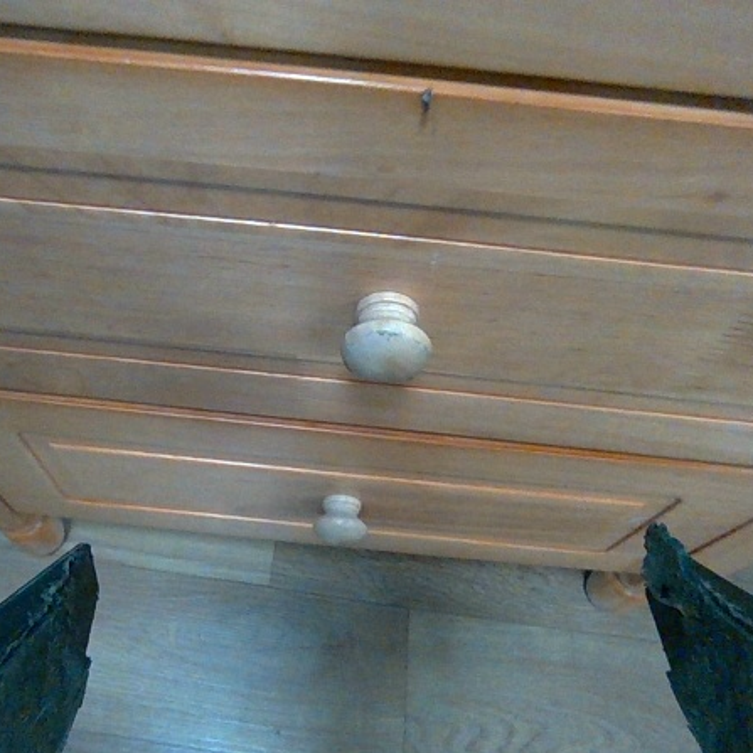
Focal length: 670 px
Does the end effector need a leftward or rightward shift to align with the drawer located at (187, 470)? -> left
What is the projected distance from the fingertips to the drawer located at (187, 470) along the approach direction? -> 18.3 centimetres
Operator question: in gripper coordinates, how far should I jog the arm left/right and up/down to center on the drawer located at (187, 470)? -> left by 6.4 centimetres; down by 11.1 centimetres
